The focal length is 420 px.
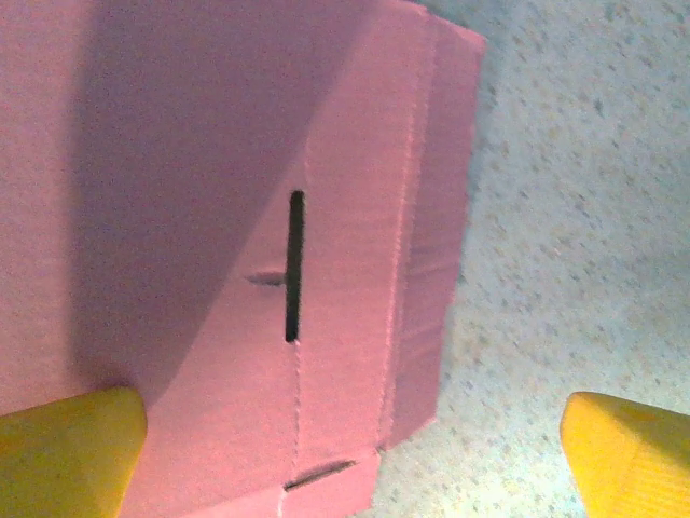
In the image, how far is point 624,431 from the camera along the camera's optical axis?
0.238ft

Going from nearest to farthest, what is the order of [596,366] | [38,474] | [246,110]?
[38,474], [246,110], [596,366]

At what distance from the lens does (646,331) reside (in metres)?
0.216

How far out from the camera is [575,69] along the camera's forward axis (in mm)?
148

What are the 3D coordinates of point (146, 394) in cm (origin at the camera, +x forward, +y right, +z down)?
(9.7, -4.6, 3.2)

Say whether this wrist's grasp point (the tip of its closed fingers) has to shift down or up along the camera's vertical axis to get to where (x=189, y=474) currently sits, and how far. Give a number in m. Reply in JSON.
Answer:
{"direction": "down", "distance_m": 0.020}

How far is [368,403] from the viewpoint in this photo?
13.0 centimetres

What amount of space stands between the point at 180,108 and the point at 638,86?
0.177 m

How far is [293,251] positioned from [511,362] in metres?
0.110

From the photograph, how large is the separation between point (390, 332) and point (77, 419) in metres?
0.082

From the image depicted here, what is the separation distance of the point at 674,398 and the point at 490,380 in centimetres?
17.3

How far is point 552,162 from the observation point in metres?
0.153

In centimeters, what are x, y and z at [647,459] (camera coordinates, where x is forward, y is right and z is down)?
(6.7, 4.9, 3.2)

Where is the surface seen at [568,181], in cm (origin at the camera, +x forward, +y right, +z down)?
(16.0, 8.6, -2.9)

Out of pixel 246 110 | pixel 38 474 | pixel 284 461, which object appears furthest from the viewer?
pixel 284 461

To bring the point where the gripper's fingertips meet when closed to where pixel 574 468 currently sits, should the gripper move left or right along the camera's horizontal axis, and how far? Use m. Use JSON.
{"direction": "right", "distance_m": 0.048}

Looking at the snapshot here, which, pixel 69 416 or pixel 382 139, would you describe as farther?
pixel 382 139

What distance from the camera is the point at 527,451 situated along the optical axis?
0.188 metres

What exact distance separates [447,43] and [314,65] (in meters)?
0.042

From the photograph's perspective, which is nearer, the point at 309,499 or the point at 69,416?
the point at 69,416

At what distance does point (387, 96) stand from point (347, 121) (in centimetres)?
1.3

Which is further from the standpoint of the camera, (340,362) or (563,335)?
(563,335)

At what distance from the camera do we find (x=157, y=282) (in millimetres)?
94

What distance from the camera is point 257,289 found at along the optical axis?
0.104 m

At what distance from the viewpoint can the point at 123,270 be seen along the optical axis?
3.55 inches

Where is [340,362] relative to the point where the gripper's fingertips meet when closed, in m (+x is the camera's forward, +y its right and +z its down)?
(0.028, -0.003, -0.004)

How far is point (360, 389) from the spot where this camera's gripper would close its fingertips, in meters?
0.034
